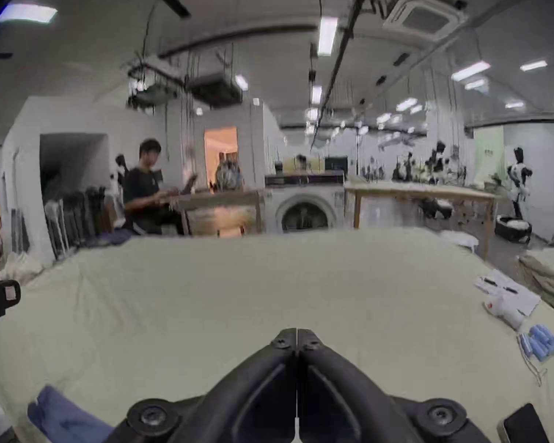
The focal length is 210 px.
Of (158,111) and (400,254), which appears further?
(158,111)

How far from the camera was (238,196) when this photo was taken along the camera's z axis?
1.675 metres

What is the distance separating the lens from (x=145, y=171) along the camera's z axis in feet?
5.684

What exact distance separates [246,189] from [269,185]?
0.295 metres

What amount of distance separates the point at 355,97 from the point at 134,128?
795.0 centimetres

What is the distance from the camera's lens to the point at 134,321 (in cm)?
40.2

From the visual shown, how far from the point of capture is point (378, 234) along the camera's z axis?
0.911 meters

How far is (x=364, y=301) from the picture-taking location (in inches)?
17.34

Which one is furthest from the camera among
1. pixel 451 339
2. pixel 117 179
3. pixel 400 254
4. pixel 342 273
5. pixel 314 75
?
pixel 314 75

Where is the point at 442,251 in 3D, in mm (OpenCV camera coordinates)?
(660, 110, 650)

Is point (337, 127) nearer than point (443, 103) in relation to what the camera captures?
No

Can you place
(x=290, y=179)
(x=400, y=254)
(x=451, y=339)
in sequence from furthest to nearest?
1. (x=290, y=179)
2. (x=400, y=254)
3. (x=451, y=339)

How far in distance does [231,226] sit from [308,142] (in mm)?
7262

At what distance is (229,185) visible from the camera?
1745mm

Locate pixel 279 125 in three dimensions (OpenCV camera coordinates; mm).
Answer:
(64, -4005, 8183)

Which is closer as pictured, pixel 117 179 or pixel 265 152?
pixel 117 179

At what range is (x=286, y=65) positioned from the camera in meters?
6.568

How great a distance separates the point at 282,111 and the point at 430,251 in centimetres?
870.9

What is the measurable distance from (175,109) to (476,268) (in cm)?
725.0

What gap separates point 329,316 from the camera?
410mm

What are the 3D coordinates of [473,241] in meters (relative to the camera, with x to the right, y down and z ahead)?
(1.374, 0.106, 1.015)

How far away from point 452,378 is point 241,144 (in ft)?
22.365

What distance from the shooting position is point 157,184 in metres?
1.906
